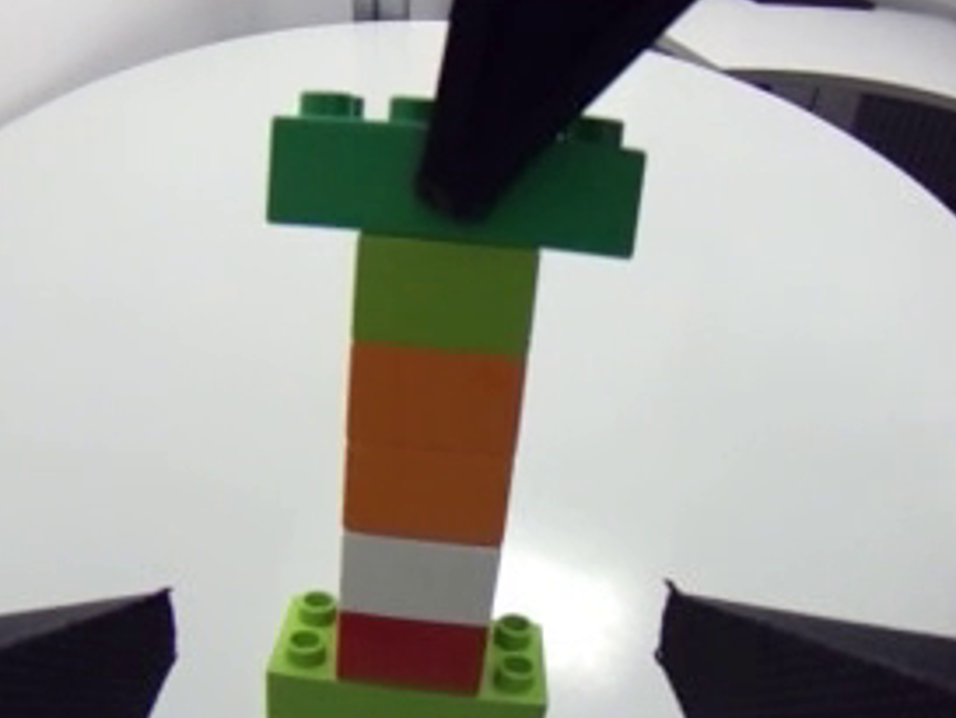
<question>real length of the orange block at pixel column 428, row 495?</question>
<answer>It's about 3.0 centimetres long.</answer>
